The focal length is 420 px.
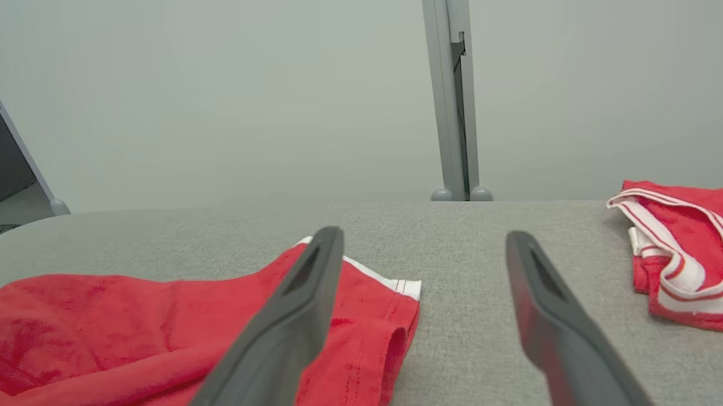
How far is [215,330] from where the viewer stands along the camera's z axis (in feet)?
0.915

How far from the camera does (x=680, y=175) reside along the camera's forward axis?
584 mm

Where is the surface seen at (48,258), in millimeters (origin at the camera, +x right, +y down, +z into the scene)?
(-340, 61, 504)

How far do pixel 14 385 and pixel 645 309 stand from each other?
0.374 m

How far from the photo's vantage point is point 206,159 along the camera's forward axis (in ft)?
3.013

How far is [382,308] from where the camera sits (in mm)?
264

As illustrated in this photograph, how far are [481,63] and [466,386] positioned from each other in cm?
53.8

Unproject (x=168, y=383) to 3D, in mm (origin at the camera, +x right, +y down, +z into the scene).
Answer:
(-95, 90, 218)

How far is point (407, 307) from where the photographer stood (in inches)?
10.57

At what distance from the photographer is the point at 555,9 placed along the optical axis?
0.559 meters

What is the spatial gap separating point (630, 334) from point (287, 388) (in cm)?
23.2

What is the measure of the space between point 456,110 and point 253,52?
0.367 m

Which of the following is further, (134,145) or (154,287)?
(134,145)

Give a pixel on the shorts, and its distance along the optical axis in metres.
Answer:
(101, 325), 0.293 metres

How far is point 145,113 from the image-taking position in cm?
91.9

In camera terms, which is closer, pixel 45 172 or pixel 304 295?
pixel 304 295

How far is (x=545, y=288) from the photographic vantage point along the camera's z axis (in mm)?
81

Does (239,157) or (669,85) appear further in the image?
(239,157)
